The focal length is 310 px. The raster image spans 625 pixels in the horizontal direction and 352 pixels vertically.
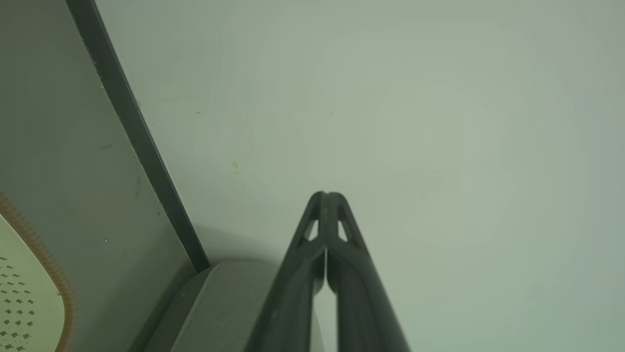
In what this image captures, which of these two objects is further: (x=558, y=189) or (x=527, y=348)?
(x=527, y=348)

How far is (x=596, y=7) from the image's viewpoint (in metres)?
0.42

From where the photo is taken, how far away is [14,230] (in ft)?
0.97

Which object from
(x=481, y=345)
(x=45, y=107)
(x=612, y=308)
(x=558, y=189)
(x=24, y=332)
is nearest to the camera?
(x=24, y=332)

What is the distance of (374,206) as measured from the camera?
2.116 ft

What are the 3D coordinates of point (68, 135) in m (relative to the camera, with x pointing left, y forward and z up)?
(0.409, 0.514, 0.068)

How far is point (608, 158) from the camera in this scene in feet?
1.73

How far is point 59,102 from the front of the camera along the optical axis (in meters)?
0.50

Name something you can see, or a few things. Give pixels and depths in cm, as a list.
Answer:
- pale wall [487, 108]: 51.7 cm

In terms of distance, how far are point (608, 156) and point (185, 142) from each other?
0.80 metres

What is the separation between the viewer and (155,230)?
70.6 centimetres

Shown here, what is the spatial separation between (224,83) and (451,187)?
47.3cm

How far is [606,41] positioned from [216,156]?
68.8cm

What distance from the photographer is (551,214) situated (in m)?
0.60

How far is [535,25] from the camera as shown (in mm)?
445

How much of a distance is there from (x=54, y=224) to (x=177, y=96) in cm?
29.0

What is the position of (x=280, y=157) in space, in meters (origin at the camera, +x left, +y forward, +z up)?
(0.063, 0.609, 0.037)

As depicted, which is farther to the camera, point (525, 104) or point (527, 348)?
point (527, 348)
